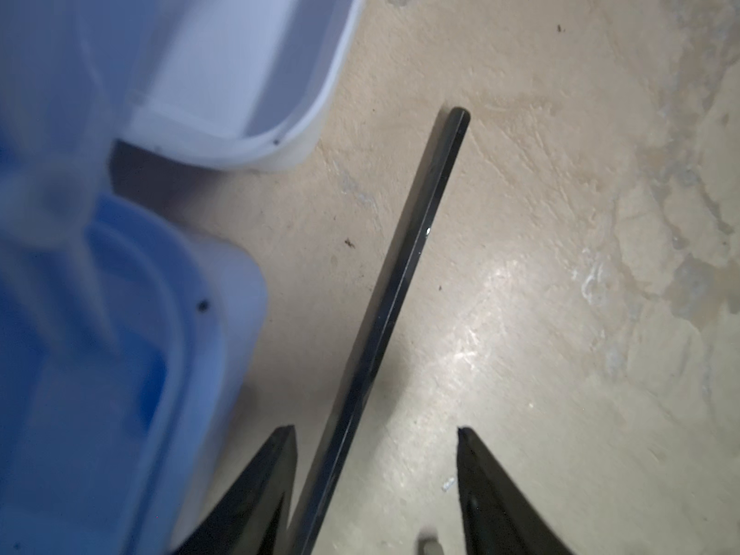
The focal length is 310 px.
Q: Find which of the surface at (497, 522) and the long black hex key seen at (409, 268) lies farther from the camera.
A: long black hex key seen at (409, 268)
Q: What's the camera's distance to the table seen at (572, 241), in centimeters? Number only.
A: 12.6
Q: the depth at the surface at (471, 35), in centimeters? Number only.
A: 11.7
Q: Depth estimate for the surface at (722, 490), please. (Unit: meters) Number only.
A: 0.139
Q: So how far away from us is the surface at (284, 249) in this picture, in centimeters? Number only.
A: 12.0
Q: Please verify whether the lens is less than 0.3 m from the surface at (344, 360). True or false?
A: True.
